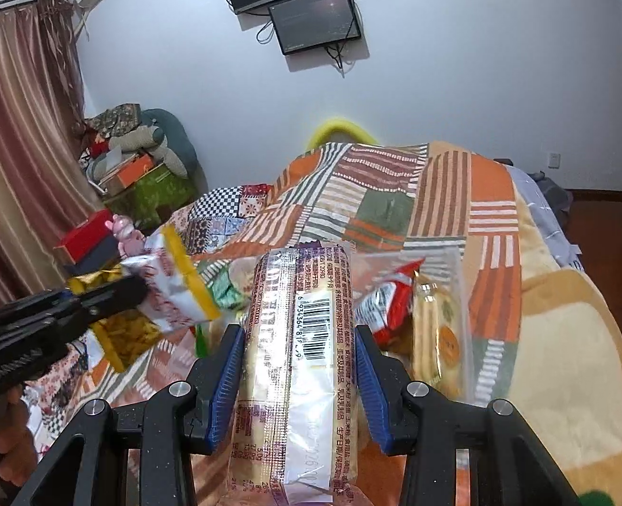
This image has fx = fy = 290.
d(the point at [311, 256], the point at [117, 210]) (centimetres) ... 177.1
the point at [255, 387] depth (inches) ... 3.7
